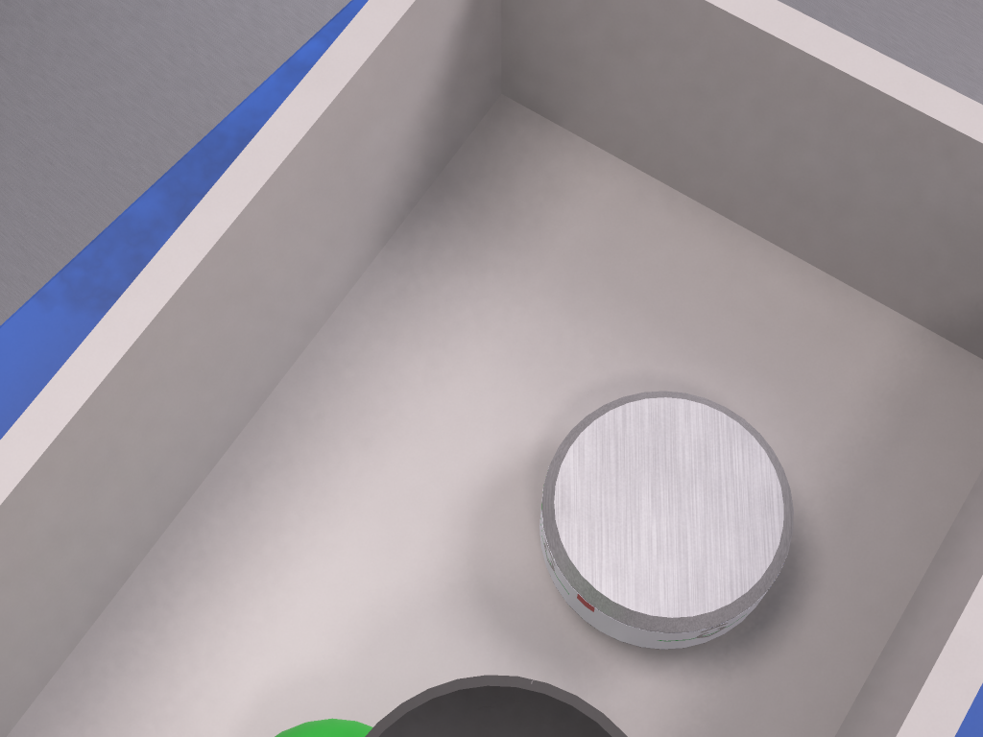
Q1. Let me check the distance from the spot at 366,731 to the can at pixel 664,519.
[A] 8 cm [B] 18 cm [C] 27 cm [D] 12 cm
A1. D

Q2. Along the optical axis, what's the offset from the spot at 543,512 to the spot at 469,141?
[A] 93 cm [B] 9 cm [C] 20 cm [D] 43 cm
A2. B

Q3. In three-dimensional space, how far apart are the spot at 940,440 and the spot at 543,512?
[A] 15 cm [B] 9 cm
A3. A

